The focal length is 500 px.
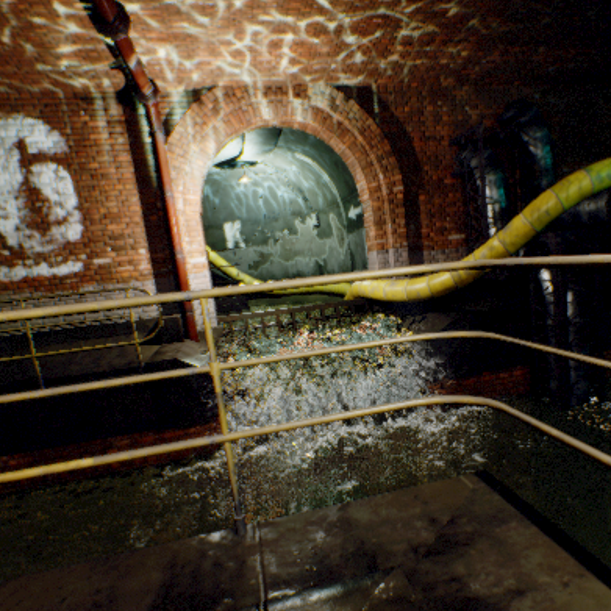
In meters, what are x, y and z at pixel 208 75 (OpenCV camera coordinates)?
(-1.49, -3.72, 8.90)

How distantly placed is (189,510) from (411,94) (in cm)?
832

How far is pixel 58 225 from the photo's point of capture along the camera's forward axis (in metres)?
9.16

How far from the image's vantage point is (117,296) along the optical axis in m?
9.34

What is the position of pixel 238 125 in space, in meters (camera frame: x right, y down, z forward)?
(-1.09, -3.13, 9.45)

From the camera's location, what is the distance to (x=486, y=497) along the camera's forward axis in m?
2.61

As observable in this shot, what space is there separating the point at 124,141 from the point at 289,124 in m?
2.92

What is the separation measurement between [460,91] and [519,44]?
56.5 inches

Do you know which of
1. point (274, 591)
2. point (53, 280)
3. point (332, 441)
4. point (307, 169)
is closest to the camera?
point (274, 591)

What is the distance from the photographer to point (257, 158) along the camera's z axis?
1563cm

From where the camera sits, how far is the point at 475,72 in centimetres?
946

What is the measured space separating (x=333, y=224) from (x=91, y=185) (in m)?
8.40

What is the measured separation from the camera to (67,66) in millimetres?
8400

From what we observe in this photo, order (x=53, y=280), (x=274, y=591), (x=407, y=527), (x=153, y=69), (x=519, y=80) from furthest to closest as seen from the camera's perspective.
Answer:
(x=519, y=80) > (x=53, y=280) > (x=153, y=69) > (x=407, y=527) > (x=274, y=591)

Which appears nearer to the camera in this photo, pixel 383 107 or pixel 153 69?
pixel 153 69

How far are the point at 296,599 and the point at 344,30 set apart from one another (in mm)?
8039

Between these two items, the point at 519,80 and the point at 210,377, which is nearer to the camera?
the point at 210,377

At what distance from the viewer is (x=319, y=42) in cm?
825

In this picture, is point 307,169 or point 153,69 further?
point 307,169

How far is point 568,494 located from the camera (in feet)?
23.2

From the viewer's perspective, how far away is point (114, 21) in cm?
608

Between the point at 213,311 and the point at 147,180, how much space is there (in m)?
2.47

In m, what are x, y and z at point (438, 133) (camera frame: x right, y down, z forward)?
(2.68, -3.35, 9.89)
